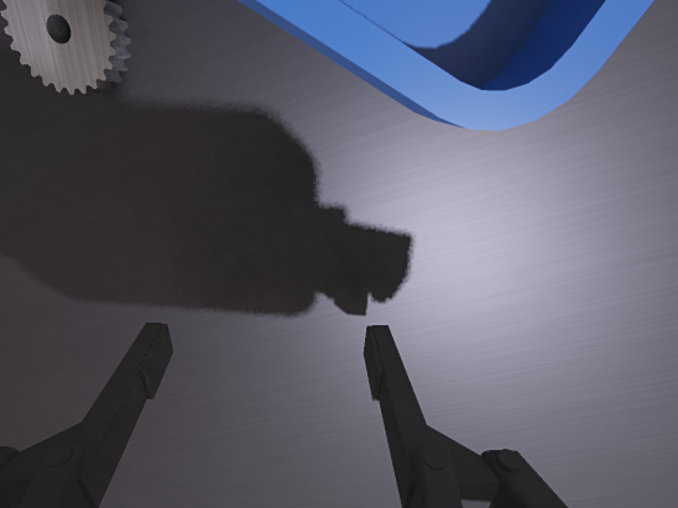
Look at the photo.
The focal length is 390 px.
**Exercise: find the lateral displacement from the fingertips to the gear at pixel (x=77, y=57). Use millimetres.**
Lining my fingers up with the gear at pixel (x=77, y=57) takes a sideways move of 47 millimeters left.

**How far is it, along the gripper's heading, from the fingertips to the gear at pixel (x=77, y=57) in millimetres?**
Only counting the approach direction, the gear at pixel (x=77, y=57) is forward of the fingertip plane by 23 millimeters.

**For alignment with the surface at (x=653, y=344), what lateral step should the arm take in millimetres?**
The sideways correction needed to align the end effector with the surface at (x=653, y=344) is 131 millimeters right.

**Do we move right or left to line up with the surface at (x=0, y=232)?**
The surface at (x=0, y=232) is positioned to the gripper's left.

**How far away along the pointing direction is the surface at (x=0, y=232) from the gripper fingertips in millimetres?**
Looking down the gripper's axis, the fingertips are behind the surface at (x=0, y=232) by 30 millimeters.

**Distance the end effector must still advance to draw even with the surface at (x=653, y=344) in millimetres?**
The remaining forward travel before the fingers are even with the surface at (x=653, y=344) is 7 millimeters.

